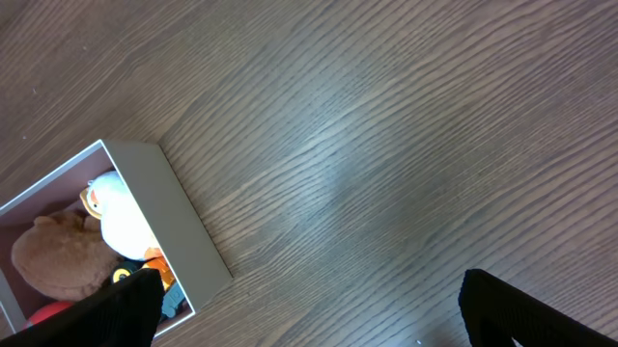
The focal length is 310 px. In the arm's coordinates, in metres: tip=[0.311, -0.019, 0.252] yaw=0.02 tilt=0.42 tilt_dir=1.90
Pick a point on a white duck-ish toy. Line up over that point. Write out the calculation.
White duck-ish toy: at (110, 203)
Spot straight below the gripper: (338, 197)
Gap right in the picture ≈ -0.234 m
Gap up in the picture ≈ -0.005 m
Picture right, in the arm's axes = (cos(yaw), sin(yaw)) = (cos(0.02), sin(0.02)) = (1.000, 0.020)
Picture up, in the arm's axes = (-sin(yaw), cos(yaw)) = (-0.020, 1.000)
Move = gap right × picture right + gap up × picture up = -0.234 × (1.000, 0.020) + (-0.005) × (-0.020, 1.000) = (-0.234, -0.010) m
Goal = tip + move = (0.311, -0.019) + (-0.234, -0.010) = (0.077, -0.029) m
Length of the move = √((-0.234)² + (-0.010)²) = 0.234 m
Lined up to begin with (within 0.02 m)? 0.234 ≥ 0.02, so no
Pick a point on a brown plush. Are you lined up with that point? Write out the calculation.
Brown plush: at (63, 256)
Spot straight below the gripper: (338, 197)
Gap right in the picture ≈ -0.283 m
Gap up in the picture ≈ -0.060 m
Picture right, in the arm's axes = (cos(yaw), sin(yaw)) = (cos(0.02), sin(0.02)) = (1.000, 0.020)
Picture up, in the arm's axes = (-sin(yaw), cos(yaw)) = (-0.020, 1.000)
Move = gap right × picture right + gap up × picture up = -0.283 × (1.000, 0.020) + (-0.060) × (-0.020, 1.000) = (-0.282, -0.066) m
Goal = tip + move = (0.311, -0.019) + (-0.282, -0.066) = (0.029, -0.085) m
Length of the move = √((-0.282)² + (-0.066)²) = 0.290 m
Lined up (within 0.02 m)? 0.290 ≥ 0.02, so no
